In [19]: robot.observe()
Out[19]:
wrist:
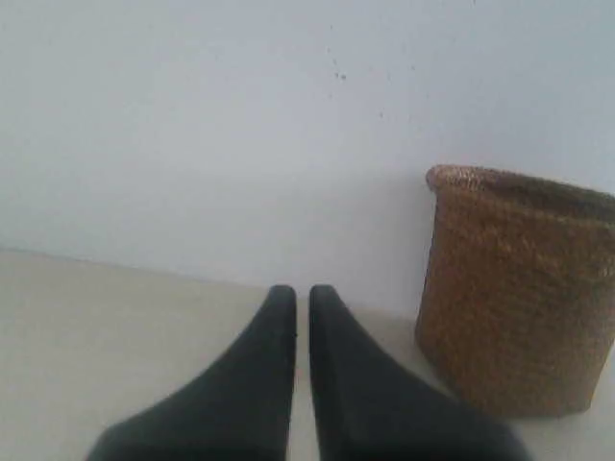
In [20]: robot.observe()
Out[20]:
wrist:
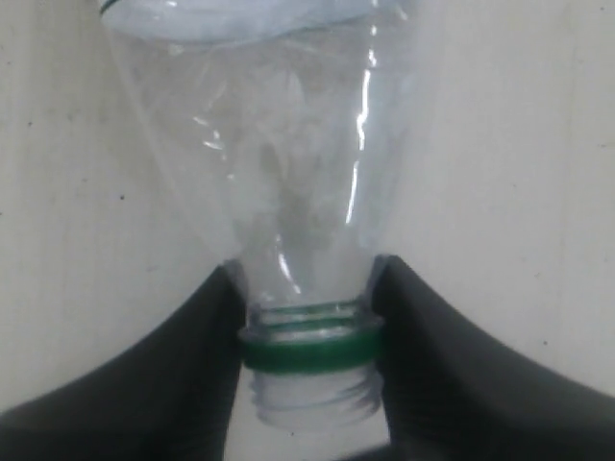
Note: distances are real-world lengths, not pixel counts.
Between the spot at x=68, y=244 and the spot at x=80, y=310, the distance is 0.8 inches.
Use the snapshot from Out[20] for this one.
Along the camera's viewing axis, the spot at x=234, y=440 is 5.6 inches out.
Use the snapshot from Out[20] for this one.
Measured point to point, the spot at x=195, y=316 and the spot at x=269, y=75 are 2.6 inches apart.
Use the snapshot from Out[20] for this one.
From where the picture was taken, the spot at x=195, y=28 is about 5.0 inches away.
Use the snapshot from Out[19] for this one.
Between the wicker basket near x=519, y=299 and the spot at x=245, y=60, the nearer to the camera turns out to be the wicker basket near x=519, y=299.
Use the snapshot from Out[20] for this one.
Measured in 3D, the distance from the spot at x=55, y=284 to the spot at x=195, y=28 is 3.5 inches.
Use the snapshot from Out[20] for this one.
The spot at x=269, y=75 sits 5.0 inches from the camera.
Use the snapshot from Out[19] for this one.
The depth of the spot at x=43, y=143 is 25.0 inches.
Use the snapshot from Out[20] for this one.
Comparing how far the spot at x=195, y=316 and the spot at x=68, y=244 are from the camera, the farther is the spot at x=68, y=244.
